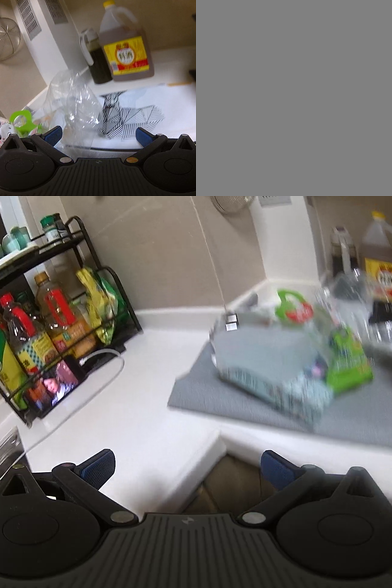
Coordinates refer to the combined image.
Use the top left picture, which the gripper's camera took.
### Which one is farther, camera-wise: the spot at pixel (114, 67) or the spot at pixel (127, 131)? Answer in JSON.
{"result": "spot at pixel (114, 67)"}

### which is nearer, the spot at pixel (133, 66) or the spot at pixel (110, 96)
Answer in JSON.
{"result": "spot at pixel (110, 96)"}

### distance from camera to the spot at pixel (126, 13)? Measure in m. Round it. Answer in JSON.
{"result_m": 0.25}

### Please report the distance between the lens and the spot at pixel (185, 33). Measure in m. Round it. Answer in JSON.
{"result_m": 0.26}

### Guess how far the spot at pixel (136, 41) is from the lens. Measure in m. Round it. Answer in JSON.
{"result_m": 0.26}

